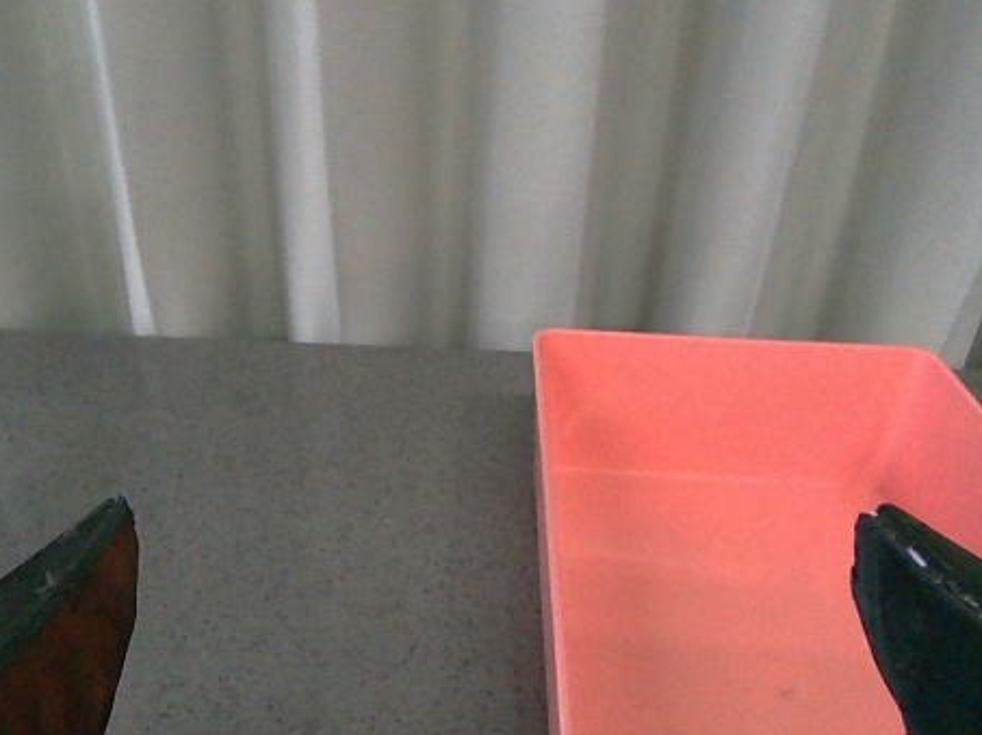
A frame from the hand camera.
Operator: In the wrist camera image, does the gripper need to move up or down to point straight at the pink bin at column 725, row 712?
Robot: down
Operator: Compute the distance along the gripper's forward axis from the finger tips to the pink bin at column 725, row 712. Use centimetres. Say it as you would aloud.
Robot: nineteen centimetres
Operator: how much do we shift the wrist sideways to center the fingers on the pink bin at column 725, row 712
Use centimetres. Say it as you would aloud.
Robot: right fourteen centimetres
